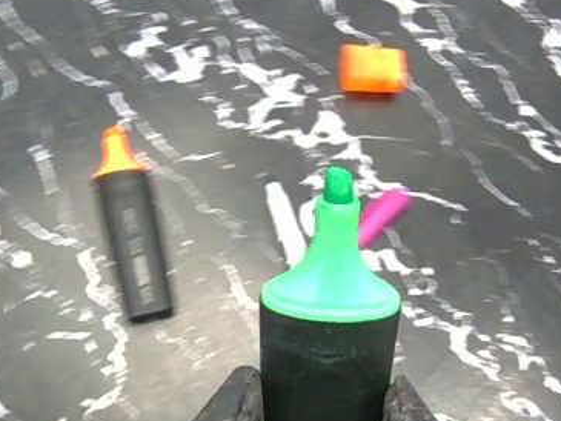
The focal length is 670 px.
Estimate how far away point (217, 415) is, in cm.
11.4
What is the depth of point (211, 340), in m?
0.331
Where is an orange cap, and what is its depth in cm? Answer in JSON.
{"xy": [371, 65], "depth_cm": 37.0}
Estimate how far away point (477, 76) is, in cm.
39.7
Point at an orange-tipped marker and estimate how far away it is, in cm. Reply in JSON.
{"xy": [122, 177], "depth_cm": 32.5}
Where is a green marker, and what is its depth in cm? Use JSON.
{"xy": [329, 308], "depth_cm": 12.4}
